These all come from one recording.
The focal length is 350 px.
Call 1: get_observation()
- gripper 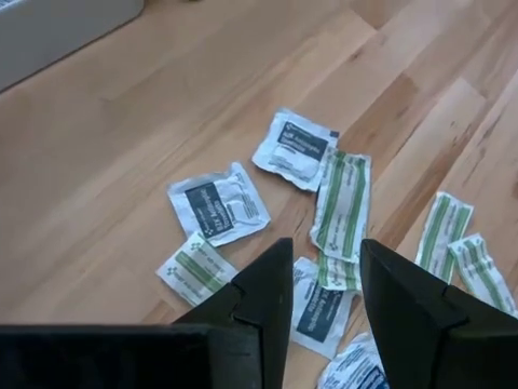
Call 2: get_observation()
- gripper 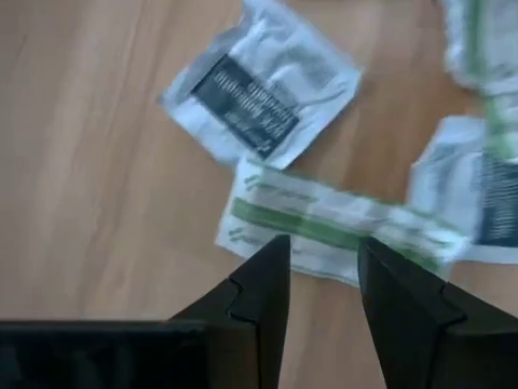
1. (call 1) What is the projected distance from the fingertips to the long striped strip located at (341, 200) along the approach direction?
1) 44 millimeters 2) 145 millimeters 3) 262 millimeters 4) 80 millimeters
2
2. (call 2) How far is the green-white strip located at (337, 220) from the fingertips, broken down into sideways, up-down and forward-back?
Right 5 millimeters; up 4 millimeters; forward 19 millimeters.
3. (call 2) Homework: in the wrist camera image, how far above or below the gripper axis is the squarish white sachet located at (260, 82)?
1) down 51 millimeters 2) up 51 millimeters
2
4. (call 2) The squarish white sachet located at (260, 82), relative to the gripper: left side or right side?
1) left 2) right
1
